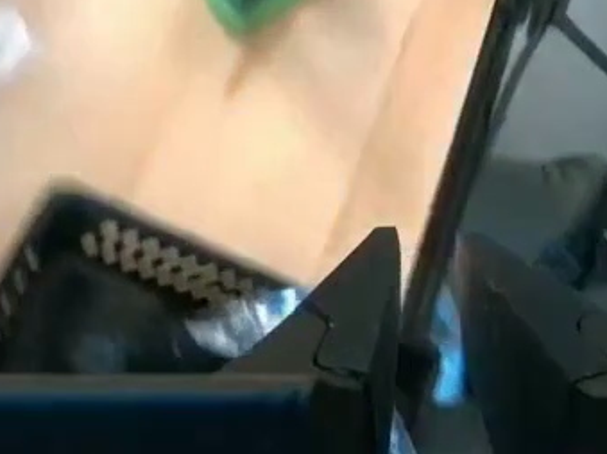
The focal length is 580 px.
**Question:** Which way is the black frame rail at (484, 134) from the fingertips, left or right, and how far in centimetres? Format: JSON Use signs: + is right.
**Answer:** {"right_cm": 5.6}

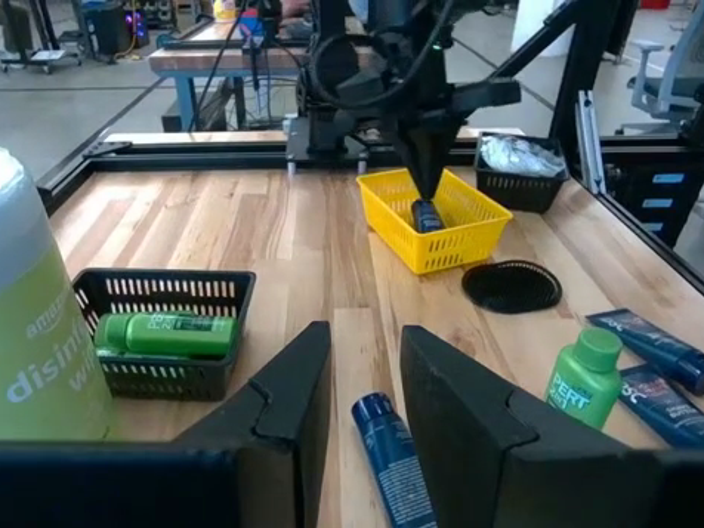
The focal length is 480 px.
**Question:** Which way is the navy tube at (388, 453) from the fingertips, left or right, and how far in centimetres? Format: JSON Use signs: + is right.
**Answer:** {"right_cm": 3.0}

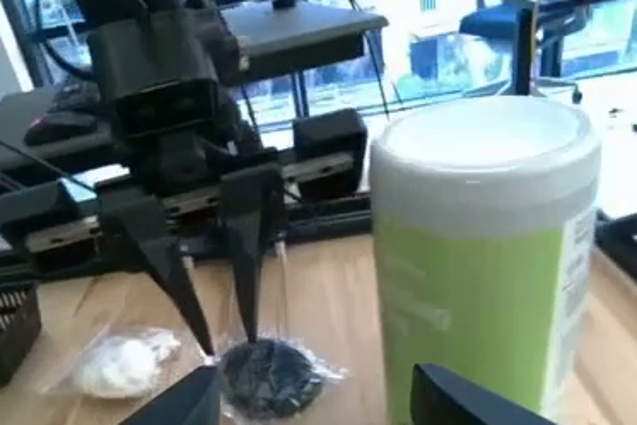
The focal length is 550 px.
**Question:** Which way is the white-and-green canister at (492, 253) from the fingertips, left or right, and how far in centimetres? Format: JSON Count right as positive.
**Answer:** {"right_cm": 8.4}

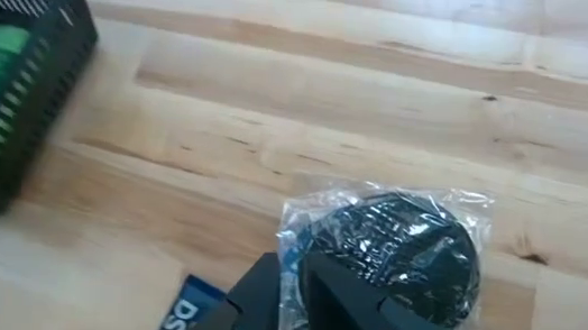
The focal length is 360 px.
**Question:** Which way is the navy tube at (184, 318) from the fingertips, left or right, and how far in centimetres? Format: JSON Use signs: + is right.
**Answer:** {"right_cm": -4.9}

